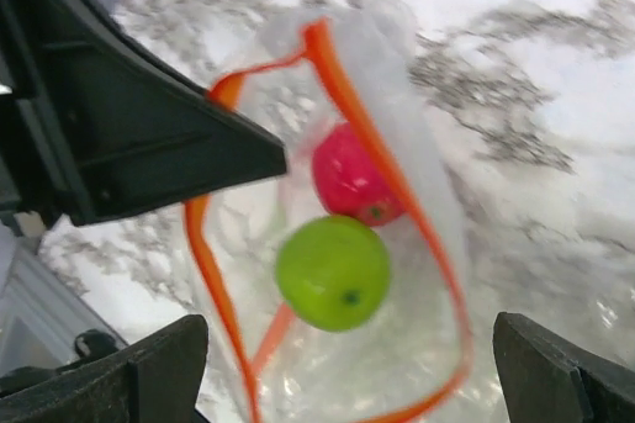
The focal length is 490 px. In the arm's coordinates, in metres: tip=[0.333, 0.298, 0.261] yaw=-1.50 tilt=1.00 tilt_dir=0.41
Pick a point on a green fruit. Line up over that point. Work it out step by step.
Green fruit: at (333, 271)
Spot straight below the gripper: (508, 297)
Gap right in the picture ≈ -0.083 m
Gap up in the picture ≈ 0.019 m
Picture right, in the arm's axes = (cos(yaw), sin(yaw)) = (cos(-1.50), sin(-1.50)) = (0.071, -0.997)
Picture up, in the arm's axes = (-sin(yaw), cos(yaw)) = (0.997, 0.071)
Move = gap right · picture right + gap up · picture up = -0.083 · (0.071, -0.997) + 0.019 · (0.997, 0.071) = (0.013, 0.084) m
Goal = tip + move = (0.333, 0.298) + (0.013, 0.084) = (0.346, 0.382) m
Distance to move = √(0.013² + 0.084²) = 0.085 m
Lined up to begin with (within 0.02 m)? 0.085 ≥ 0.02, so no
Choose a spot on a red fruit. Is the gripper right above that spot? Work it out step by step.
Red fruit: at (352, 189)
Spot straight below the gripper: (508, 297)
Gap right in the picture ≈ -0.084 m
Gap up in the picture ≈ 0.075 m
Picture right, in the arm's axes = (cos(yaw), sin(yaw)) = (cos(-1.50), sin(-1.50)) = (0.071, -0.997)
Picture up, in the arm's axes = (-sin(yaw), cos(yaw)) = (0.997, 0.071)
Move = gap right · picture right + gap up · picture up = -0.084 · (0.071, -0.997) + 0.075 · (0.997, 0.071) = (0.069, 0.089) m
Goal = tip + move = (0.333, 0.298) + (0.069, 0.089) = (0.402, 0.387) m
Distance to move = √(0.069² + 0.089²) = 0.113 m
Lined up (within 0.02 m)? 0.113 ≥ 0.02, so no
